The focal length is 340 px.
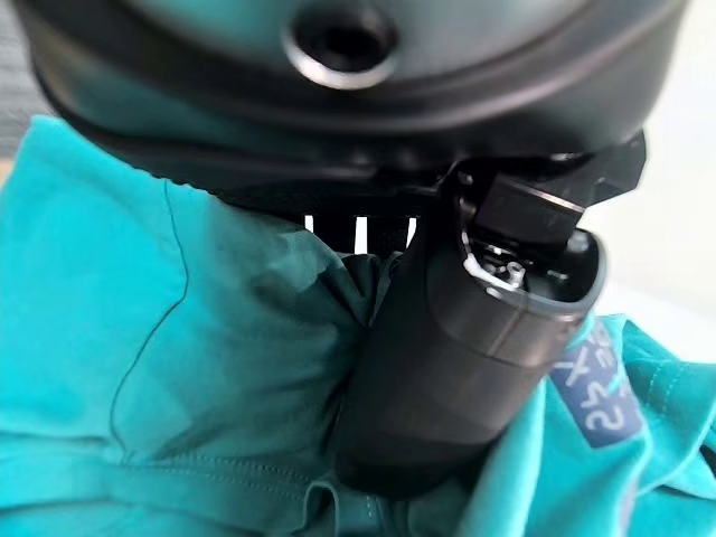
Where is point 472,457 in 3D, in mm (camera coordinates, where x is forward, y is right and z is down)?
(78, 23, 40)

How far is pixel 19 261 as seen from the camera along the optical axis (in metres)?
0.13

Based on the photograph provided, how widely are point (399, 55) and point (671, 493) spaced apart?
4.78 inches

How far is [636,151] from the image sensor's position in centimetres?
7.4

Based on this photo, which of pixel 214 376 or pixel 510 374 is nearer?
pixel 510 374

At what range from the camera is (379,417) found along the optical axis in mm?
79

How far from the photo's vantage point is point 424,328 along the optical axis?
0.224 feet

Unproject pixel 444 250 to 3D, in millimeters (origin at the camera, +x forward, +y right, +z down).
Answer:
(64, 13, -6)

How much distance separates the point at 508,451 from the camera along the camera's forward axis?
0.07 m

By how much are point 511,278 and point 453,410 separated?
0.03 metres

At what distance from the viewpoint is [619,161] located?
0.243 ft

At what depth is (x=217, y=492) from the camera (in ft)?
0.34

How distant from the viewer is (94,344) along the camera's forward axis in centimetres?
12.2

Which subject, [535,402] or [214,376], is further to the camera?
[214,376]

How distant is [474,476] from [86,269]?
150 millimetres

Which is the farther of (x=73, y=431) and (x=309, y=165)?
(x=73, y=431)

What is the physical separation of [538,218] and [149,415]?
0.420ft

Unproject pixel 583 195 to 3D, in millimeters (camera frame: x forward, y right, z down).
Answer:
(63, 39, -16)

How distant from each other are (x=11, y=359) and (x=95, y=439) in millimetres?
44

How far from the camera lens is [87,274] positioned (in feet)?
0.42

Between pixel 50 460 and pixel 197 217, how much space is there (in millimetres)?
96
